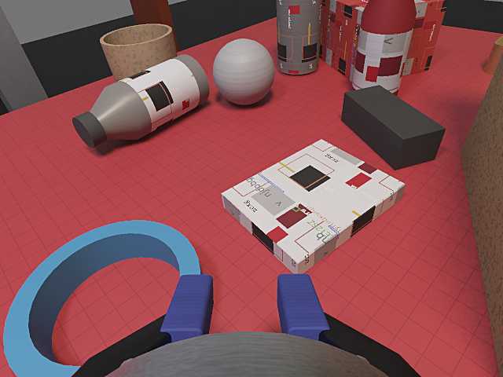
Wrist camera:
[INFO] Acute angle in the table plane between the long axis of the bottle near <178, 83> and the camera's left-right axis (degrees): 51
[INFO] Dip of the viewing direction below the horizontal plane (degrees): 41
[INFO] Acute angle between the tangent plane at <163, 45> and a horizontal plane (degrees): 89
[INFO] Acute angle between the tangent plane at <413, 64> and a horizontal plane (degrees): 90
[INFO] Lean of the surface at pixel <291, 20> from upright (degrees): 0
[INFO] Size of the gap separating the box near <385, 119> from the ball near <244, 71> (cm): 8
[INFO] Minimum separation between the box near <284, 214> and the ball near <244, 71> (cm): 10
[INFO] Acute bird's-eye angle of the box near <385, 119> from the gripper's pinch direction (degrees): 74
